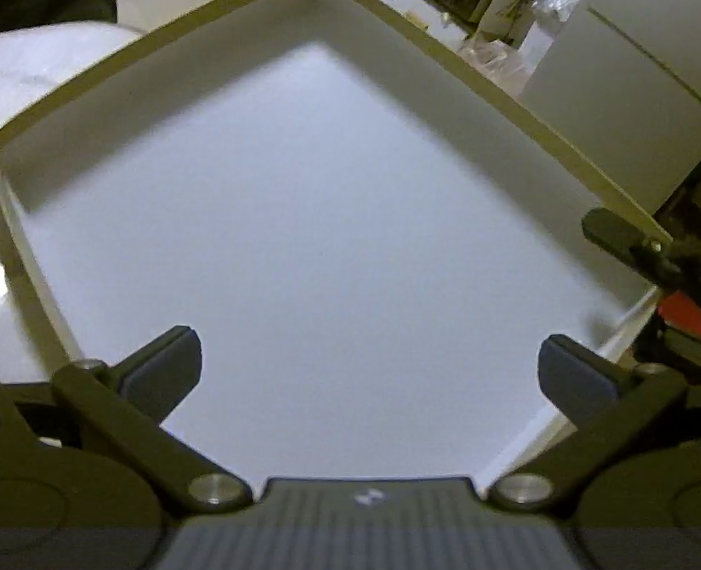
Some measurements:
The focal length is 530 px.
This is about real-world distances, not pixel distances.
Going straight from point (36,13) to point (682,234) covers 149.6 cm.
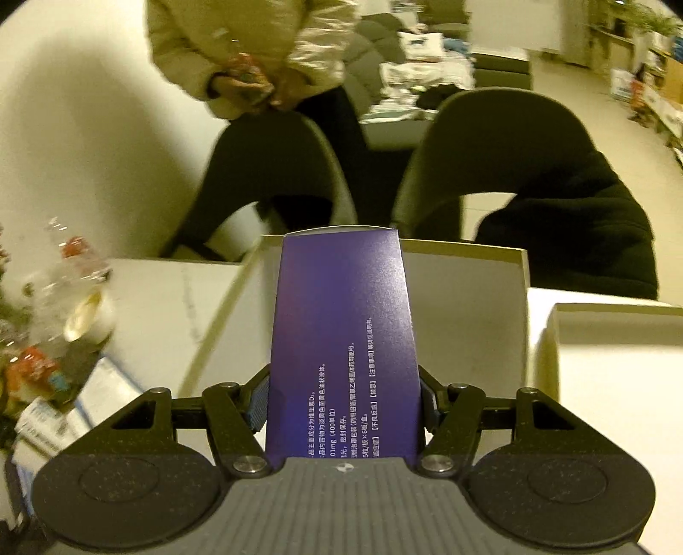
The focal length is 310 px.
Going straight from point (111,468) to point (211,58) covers 74.0 cm.
